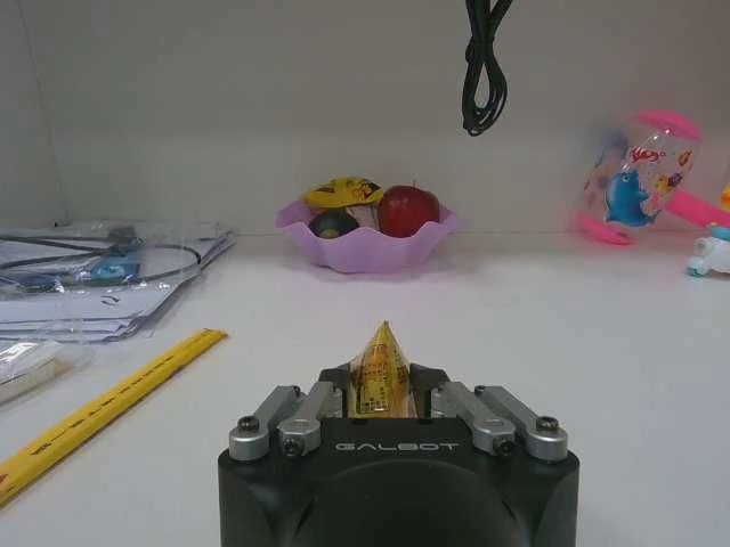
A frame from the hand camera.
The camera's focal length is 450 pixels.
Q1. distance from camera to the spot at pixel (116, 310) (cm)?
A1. 37.3 centimetres

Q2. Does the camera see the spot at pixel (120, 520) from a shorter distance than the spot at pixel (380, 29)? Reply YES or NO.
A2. YES

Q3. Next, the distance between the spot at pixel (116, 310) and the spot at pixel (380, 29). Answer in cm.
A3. 45.7 centimetres

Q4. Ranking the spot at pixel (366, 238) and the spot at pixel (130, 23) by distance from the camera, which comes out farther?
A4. the spot at pixel (130, 23)

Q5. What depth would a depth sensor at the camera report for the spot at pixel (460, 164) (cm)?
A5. 63.1 centimetres

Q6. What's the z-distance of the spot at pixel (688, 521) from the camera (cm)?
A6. 19.4 centimetres

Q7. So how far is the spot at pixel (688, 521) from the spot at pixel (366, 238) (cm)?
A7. 32.6 centimetres

